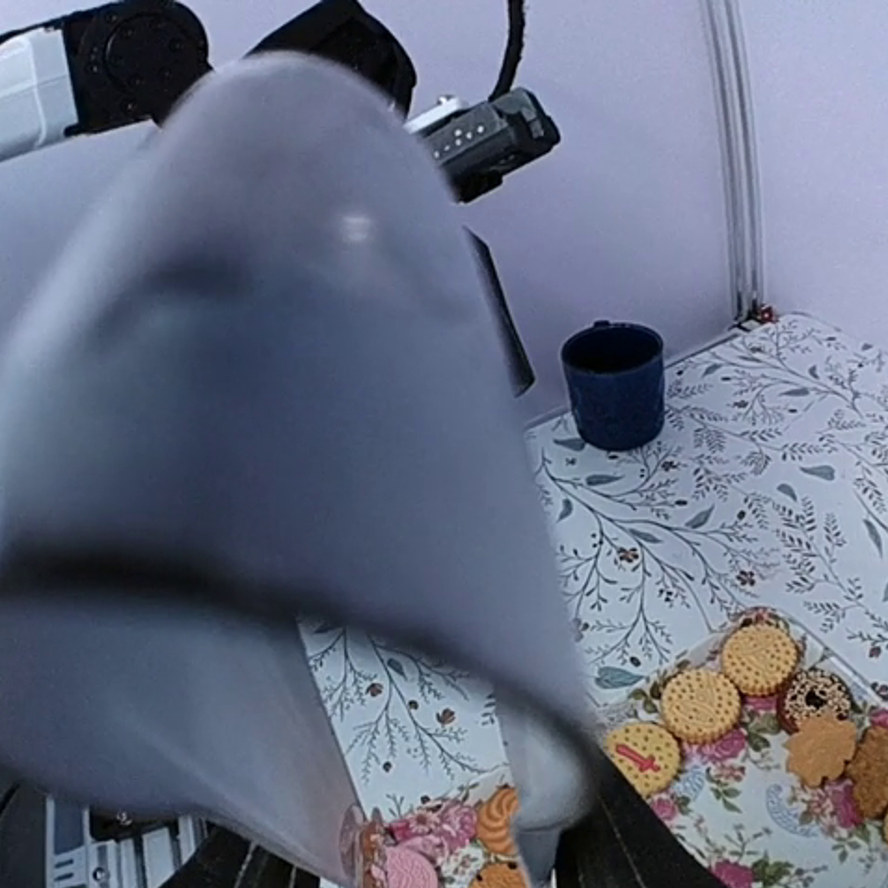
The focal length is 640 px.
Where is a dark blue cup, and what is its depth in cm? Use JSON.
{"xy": [613, 390], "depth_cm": 50.2}
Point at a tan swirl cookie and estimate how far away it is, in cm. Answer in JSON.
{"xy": [699, 699], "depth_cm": 32.4}
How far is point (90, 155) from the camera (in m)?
0.416
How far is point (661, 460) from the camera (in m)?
0.521
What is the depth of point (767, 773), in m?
0.282
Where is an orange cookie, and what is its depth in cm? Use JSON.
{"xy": [820, 745], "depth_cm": 26.5}
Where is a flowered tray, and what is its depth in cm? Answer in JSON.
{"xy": [769, 833], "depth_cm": 25.4}
